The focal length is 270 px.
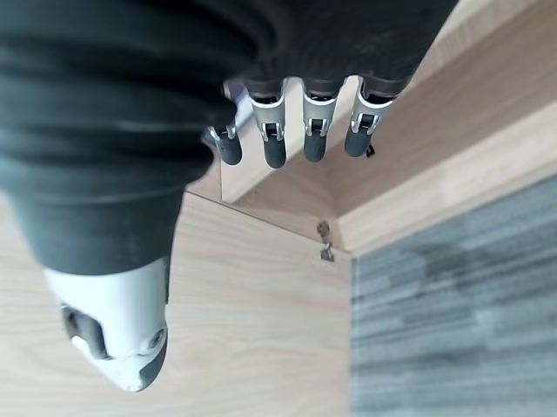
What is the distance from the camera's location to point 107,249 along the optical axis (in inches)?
1.84

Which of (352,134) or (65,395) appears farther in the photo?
(65,395)

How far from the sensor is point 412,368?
1.943ft

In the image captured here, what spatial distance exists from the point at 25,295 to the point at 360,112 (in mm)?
337

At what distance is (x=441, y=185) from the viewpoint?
1.913ft

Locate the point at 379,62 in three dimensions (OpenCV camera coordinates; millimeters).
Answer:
(31, -43, 74)

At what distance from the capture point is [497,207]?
0.558m

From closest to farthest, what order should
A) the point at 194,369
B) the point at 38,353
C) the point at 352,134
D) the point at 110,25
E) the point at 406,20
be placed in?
the point at 110,25, the point at 406,20, the point at 352,134, the point at 38,353, the point at 194,369

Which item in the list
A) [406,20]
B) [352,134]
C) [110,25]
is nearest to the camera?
[110,25]

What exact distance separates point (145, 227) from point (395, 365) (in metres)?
0.724

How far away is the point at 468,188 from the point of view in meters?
0.547

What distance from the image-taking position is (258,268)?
0.483m

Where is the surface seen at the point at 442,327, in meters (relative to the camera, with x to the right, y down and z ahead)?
(0.371, 0.221, 0.574)

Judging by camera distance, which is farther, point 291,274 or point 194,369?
point 291,274

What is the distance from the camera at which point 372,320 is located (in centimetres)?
67.8

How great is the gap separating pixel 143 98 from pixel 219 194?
0.423 metres

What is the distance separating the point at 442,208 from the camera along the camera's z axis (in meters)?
0.573

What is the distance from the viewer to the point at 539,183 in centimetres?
51.0

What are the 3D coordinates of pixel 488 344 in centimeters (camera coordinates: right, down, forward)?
(42.2, 23.2, 51.4)

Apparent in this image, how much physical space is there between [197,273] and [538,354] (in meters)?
0.597

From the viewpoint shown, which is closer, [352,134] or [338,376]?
[352,134]

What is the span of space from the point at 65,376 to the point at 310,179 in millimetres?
557
